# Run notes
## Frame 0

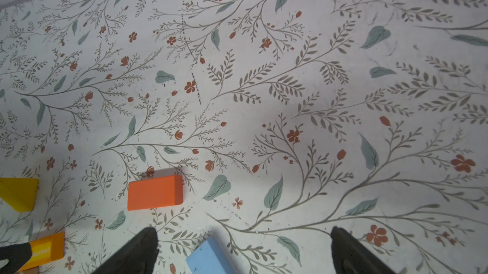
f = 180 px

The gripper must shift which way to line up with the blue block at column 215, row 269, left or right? Left.
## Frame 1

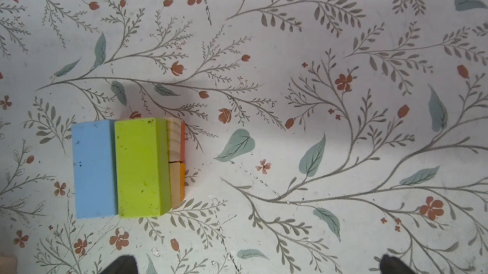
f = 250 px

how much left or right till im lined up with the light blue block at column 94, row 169 Left by 10.8cm.
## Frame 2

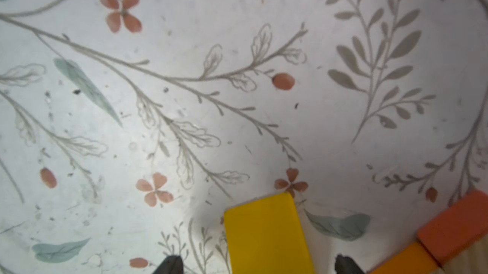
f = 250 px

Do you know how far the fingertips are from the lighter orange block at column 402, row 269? Approximately 6.1cm.
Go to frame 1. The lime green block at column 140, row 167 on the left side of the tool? Yes.
